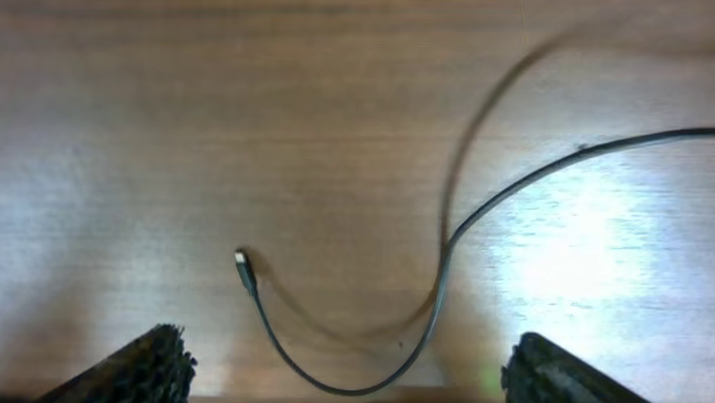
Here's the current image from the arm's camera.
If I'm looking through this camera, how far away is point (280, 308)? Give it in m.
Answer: 0.300
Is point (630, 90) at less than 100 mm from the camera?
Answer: no
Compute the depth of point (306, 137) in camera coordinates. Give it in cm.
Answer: 23.7
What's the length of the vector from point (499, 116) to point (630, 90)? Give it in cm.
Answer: 6.7
